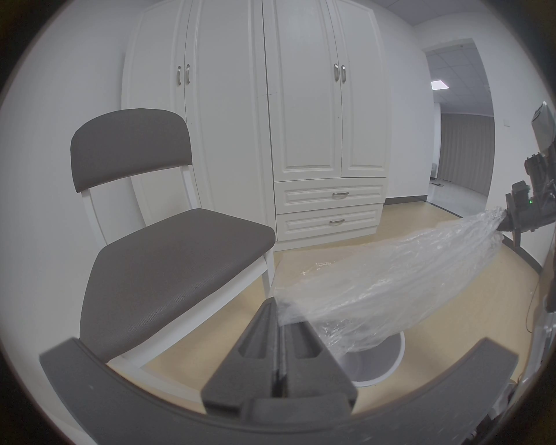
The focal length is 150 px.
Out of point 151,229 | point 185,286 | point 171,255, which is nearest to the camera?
point 185,286

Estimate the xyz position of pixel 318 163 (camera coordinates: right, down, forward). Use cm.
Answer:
(22.0, -32.6, 76.7)

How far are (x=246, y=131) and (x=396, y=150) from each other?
68.83 inches

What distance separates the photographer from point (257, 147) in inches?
26.87

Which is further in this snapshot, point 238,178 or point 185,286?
point 238,178

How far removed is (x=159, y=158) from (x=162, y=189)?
39.6cm

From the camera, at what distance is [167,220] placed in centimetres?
39.4

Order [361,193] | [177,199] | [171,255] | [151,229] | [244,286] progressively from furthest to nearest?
[361,193], [177,199], [151,229], [244,286], [171,255]

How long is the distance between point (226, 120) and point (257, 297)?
841 mm

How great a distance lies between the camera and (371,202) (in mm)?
923

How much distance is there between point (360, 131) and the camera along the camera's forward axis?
71.9 cm

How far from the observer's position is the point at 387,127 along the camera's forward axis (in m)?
0.722

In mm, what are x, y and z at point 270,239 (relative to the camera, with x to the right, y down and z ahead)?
(-16, 31, 290)

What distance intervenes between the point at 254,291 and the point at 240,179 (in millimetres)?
557

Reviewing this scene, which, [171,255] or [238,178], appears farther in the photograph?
[238,178]

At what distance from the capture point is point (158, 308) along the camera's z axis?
0.445 ft

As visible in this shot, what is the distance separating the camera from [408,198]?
5.512 feet

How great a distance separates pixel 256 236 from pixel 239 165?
540 mm

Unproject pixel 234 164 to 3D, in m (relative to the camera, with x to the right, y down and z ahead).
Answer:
(-0.213, -0.289, 0.699)

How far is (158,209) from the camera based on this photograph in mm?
706

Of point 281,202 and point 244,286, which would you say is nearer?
point 244,286

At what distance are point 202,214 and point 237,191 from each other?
1.176ft

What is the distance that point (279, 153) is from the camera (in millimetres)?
713
